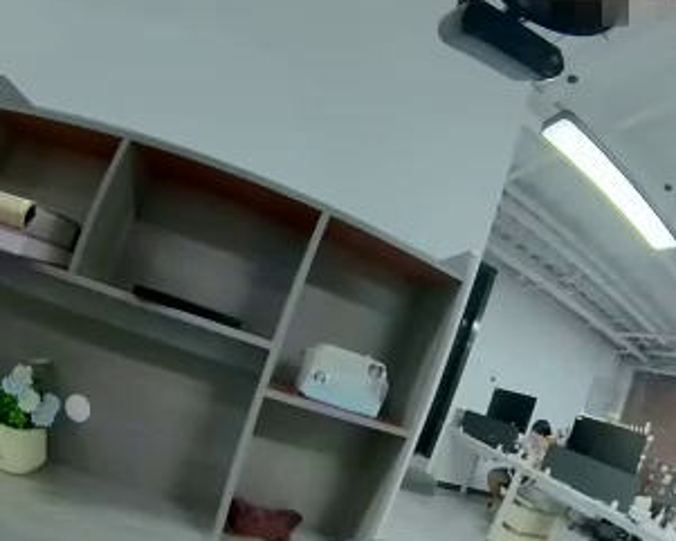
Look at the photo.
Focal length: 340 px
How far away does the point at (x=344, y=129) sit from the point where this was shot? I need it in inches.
26.2 inches or so.
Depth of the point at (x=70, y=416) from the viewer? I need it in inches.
Roughly 18.7 inches.
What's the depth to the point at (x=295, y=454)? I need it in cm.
The depth is 54.6 centimetres.
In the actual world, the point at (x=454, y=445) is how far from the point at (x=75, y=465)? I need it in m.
approx 3.847 metres
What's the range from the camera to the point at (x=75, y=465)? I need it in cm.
The depth is 45.6 centimetres.
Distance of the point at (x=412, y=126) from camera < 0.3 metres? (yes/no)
No
